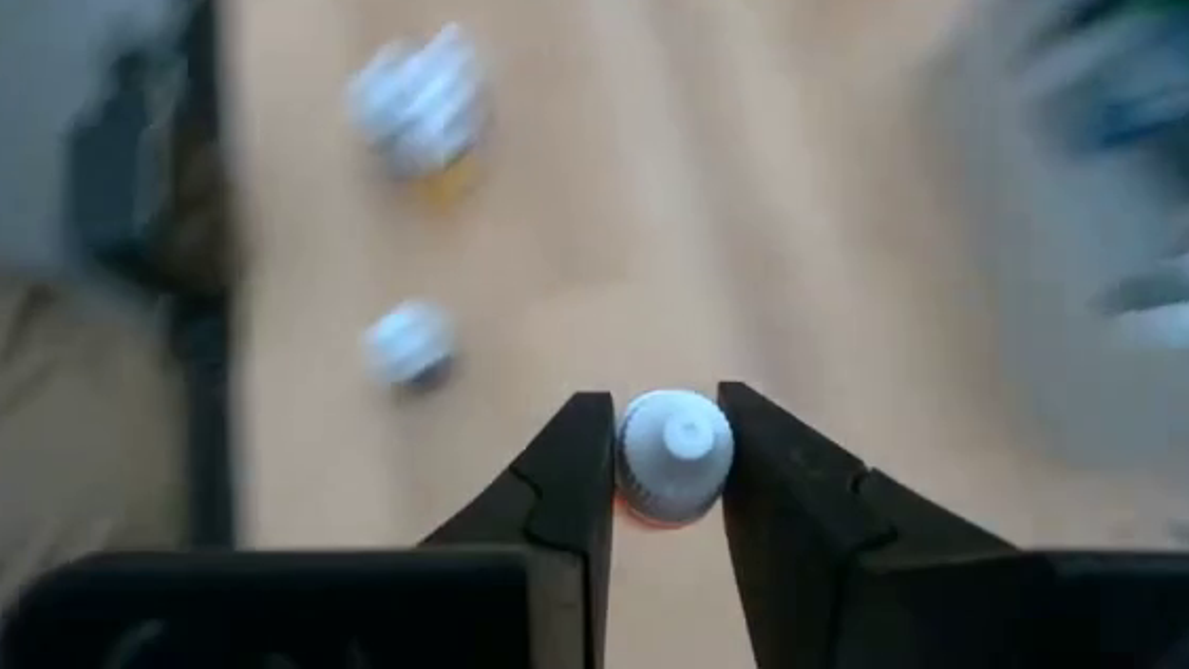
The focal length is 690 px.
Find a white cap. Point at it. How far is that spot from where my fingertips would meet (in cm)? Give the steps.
Where the fingertips would meet: pixel (663, 409), depth ≈ 10.9 cm
White cap: pixel (674, 440), depth ≈ 8.5 cm
Forward = object depth - fingertip depth = 8.5 - 10.9 = -2.4 cm
Right of the fingertips ≈ -0.1 cm
Down from the fingertips ≈ 0.0 cm
Total distance = √(forward² + right² + down²) = √((-2.4)² + (-0.1)² + 0.0²) = 2.4 cm
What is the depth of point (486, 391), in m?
0.22
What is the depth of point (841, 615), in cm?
6.1
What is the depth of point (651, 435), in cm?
8.7
